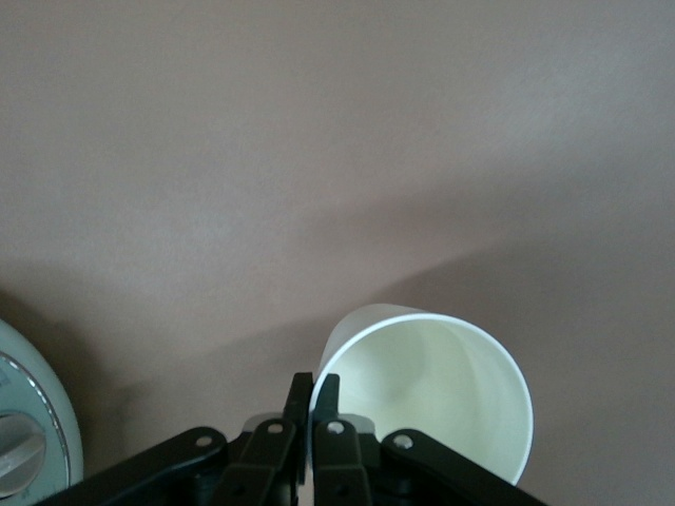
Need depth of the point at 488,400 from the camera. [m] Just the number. 0.164
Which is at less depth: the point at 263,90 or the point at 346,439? point at 346,439
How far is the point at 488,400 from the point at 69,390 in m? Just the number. 0.292
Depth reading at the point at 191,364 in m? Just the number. 0.295
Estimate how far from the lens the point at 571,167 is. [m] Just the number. 0.287
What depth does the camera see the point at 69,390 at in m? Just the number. 0.295
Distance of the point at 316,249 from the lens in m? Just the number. 0.289
